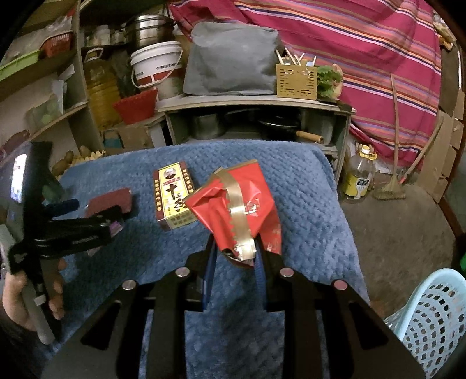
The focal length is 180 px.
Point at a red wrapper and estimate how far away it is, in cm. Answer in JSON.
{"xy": [211, 204], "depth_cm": 12.4}
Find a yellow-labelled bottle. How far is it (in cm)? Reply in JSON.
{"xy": [360, 173], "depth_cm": 79.1}
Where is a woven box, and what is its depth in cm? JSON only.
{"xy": [296, 82], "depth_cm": 53.1}
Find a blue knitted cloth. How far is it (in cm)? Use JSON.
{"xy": [233, 340], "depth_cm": 10.7}
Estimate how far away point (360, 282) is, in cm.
12.6
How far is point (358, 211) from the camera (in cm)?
82.0
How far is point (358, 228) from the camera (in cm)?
74.1
